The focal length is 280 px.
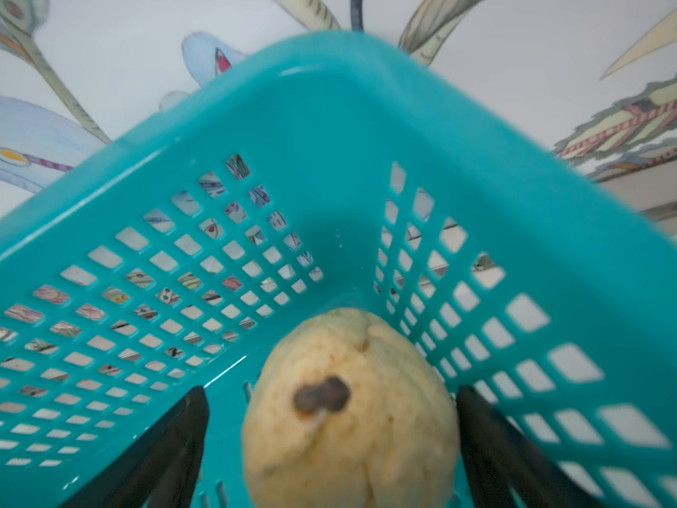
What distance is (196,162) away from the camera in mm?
87

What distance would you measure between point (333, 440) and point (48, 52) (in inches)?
5.30

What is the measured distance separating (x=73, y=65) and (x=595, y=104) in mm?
211

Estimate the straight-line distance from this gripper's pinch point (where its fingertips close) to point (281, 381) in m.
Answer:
0.028

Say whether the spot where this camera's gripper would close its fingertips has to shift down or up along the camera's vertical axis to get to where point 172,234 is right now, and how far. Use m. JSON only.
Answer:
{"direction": "up", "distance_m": 0.054}

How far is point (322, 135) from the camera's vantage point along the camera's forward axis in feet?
0.307

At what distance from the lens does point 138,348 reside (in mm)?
121

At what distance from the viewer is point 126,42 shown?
0.278 feet

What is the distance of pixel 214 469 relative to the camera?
135 mm

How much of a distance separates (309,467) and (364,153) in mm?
83

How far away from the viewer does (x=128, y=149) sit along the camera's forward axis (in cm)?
8.2

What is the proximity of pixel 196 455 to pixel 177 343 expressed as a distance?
0.175 feet

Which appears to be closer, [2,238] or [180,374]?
[2,238]

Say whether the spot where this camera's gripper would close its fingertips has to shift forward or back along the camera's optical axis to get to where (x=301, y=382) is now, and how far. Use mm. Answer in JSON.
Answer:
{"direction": "back", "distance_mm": 21}

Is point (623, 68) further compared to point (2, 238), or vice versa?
point (623, 68)

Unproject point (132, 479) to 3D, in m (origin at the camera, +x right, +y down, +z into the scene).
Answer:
(-0.045, 0.045, 0.062)

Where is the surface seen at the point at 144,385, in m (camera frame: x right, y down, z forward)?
(-0.093, 0.058, 0.135)

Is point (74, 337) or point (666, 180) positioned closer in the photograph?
point (74, 337)

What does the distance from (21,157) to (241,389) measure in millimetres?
130

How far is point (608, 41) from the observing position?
0.109m

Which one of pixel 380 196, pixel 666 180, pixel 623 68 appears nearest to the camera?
pixel 380 196

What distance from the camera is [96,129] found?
0.104 metres

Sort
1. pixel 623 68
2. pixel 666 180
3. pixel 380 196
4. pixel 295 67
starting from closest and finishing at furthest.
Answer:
1. pixel 295 67
2. pixel 380 196
3. pixel 623 68
4. pixel 666 180

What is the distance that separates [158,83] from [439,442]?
0.452 feet

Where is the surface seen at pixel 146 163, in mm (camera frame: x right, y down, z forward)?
(-56, -25, 80)

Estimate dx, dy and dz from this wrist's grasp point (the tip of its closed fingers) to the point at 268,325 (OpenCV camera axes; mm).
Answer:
(-35, -13, 52)

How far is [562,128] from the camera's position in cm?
14.2
